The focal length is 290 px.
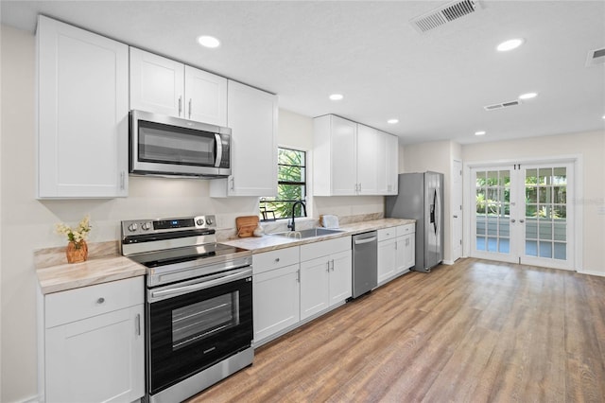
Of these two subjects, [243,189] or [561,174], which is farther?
[561,174]

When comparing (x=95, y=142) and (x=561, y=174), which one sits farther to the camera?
(x=561, y=174)

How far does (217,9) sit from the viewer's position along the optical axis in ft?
5.65

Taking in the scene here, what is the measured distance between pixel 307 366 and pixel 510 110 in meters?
3.84

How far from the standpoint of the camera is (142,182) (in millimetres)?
2424

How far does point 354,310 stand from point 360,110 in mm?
2491

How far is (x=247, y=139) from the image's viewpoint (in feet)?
9.30

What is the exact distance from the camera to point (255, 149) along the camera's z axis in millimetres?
2912

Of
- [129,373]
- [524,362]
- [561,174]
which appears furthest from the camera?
[561,174]

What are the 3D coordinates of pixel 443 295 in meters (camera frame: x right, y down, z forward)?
(1.94, 1.29, 4.01)

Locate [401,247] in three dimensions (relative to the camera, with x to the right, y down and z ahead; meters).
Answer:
(1.63, 0.76, 4.82)

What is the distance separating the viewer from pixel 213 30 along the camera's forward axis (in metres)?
1.94

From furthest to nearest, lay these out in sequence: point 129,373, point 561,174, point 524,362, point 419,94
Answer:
point 561,174, point 419,94, point 524,362, point 129,373

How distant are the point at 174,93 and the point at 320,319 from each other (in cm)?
266

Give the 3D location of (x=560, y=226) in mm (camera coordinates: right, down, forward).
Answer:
(4685, 456, 5312)

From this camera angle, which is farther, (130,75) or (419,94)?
(419,94)

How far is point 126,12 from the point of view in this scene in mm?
1747

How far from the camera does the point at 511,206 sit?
5730mm

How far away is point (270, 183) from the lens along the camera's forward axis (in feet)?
10.1

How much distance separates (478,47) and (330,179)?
2.14 m

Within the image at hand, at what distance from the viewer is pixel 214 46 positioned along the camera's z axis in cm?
214

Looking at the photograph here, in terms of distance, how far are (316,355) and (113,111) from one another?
247 cm

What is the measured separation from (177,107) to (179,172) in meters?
0.53
